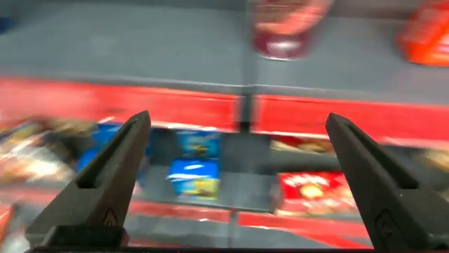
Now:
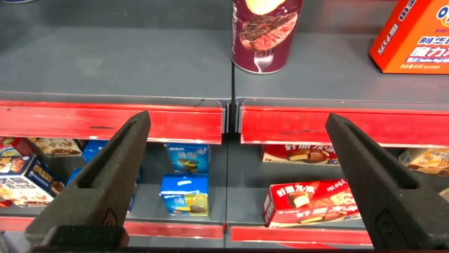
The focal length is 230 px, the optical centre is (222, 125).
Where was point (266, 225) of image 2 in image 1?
[273, 212]
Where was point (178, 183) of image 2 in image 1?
[187, 167]
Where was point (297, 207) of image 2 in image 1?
[306, 197]
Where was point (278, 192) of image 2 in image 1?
[287, 181]
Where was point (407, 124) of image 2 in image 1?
[437, 122]
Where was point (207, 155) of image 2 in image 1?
[218, 140]
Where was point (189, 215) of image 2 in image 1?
[197, 198]
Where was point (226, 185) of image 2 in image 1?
[235, 170]
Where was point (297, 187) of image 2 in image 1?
[306, 177]
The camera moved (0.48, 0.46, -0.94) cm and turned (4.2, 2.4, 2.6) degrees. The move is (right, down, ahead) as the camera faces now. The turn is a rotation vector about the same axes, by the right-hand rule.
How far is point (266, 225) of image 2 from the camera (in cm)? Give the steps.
Same point in image 1: (273, 212)
Lens distortion: small
Corrected for the turn = (273, 212) rotated by (-4.2, -2.4, -2.6) degrees = (269, 229)
Disparity in y = 229 - 225 = 4 px, too small to triangulate
Depth ~ 51.3 cm
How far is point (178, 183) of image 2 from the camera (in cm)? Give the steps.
Same point in image 1: (187, 167)
Lens distortion: small
Corrected for the turn = (187, 167) rotated by (-4.2, -2.4, -2.6) degrees = (179, 187)
Disparity in y = 187 - 183 = 4 px, too small to triangulate
Depth ~ 46.2 cm
